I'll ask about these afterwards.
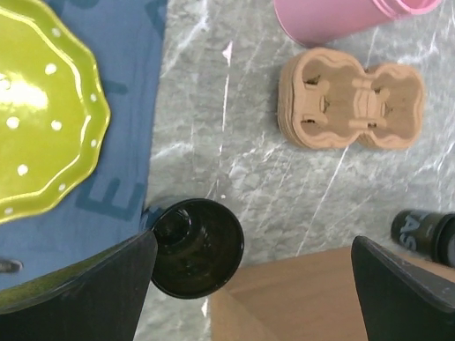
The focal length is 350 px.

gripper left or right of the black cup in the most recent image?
Left
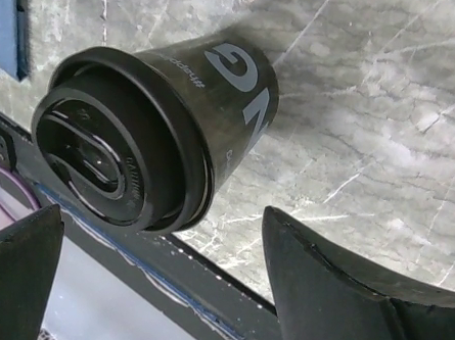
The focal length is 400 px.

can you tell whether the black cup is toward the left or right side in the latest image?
Left
